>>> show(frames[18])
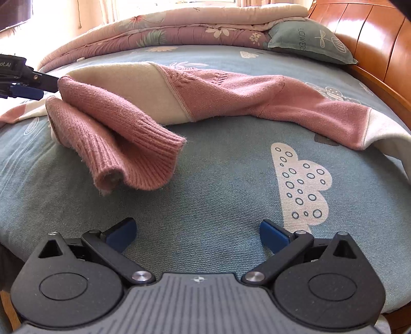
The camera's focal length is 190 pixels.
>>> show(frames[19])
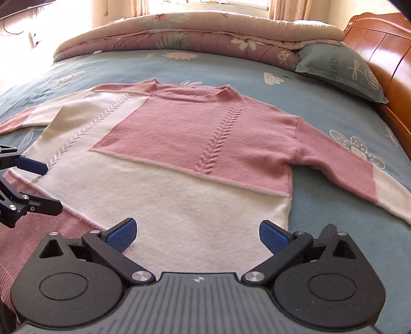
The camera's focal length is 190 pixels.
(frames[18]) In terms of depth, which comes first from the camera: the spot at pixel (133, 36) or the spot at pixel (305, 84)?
spot at pixel (305, 84)

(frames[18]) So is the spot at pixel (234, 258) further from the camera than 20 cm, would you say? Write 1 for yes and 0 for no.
0

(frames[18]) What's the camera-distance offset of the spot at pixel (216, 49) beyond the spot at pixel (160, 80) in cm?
45.8

